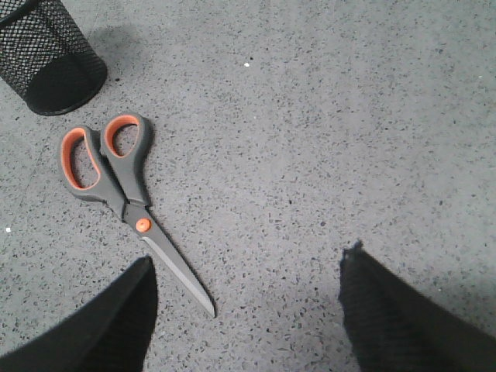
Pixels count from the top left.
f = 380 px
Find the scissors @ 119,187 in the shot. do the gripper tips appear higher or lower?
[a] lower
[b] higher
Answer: [a] lower
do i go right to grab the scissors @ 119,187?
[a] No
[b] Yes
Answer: [a] No
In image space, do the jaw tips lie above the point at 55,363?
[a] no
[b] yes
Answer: [b] yes
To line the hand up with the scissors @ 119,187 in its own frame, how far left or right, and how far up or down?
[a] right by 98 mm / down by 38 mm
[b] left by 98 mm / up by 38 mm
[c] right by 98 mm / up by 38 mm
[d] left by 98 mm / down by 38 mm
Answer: [d] left by 98 mm / down by 38 mm
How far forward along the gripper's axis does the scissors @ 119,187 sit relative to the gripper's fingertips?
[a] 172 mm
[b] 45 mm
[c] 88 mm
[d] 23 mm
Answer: [a] 172 mm
